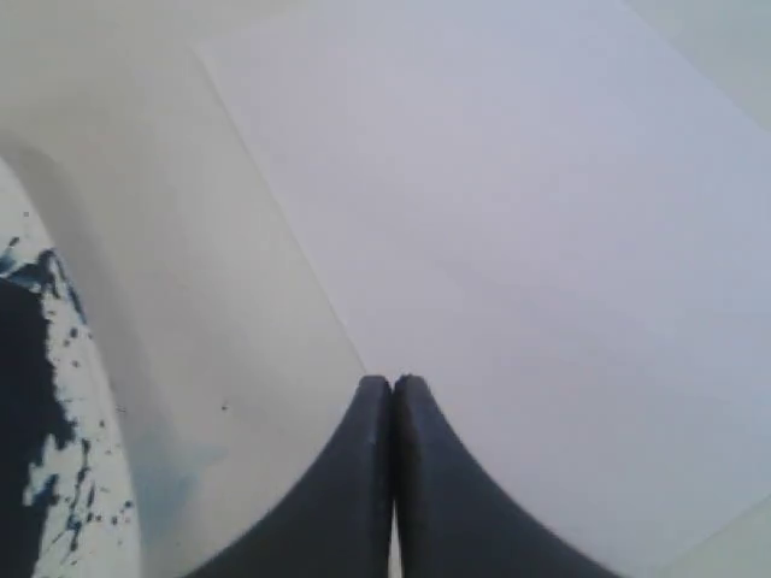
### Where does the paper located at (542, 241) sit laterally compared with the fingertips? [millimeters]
right 65

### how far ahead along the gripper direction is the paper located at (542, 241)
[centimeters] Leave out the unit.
13.5

